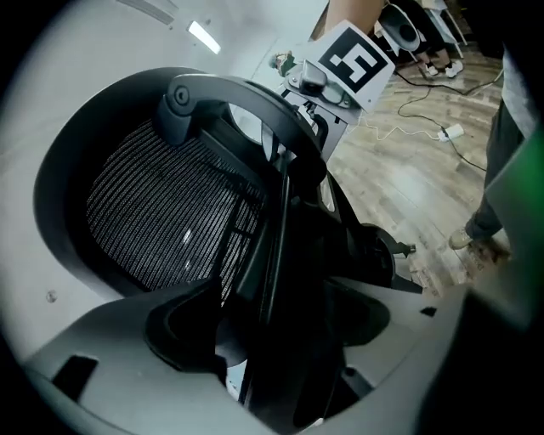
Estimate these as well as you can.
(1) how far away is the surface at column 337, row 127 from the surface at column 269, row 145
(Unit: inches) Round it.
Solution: approximately 4 in
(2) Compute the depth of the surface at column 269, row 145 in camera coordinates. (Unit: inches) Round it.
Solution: approximately 7 in
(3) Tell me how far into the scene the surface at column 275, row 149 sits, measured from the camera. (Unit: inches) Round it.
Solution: approximately 7 in
